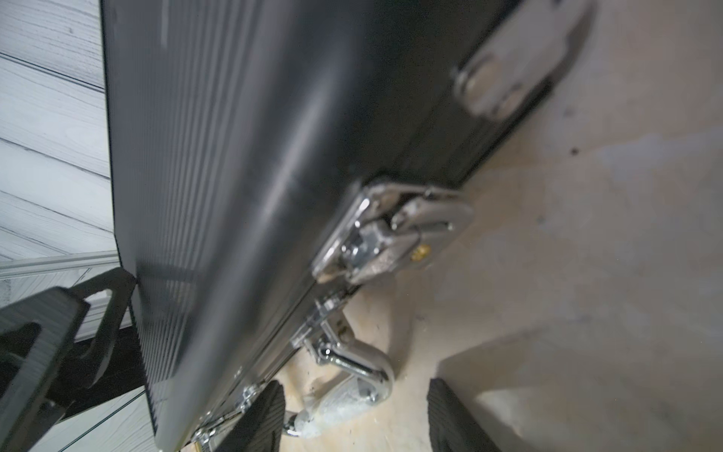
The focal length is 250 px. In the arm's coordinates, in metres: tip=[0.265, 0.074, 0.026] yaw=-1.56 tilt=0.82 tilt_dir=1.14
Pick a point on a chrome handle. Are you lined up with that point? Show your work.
Chrome handle: at (353, 368)
Going straight down, the gripper lands at: (369, 377)
Offset right in the picture ≈ -0.001 m
Offset up in the picture ≈ 0.007 m
Picture right, in the arm's axes = (cos(yaw), sin(yaw)) = (cos(-1.56), sin(-1.56)) = (0.011, -1.000)
Picture up, in the arm's axes = (-sin(yaw), cos(yaw)) = (1.000, 0.011)
Move = offset right * picture right + offset up * picture up = -0.001 * (0.011, -1.000) + 0.007 * (1.000, 0.011) = (0.007, 0.001) m
Target = tip + move = (0.265, 0.074) + (0.007, 0.001) = (0.272, 0.075) m
Length of the move = sqrt(0.007^2 + 0.001^2) = 0.007 m
Lined up (within 0.02 m)? 0.007 < 0.02, so yes
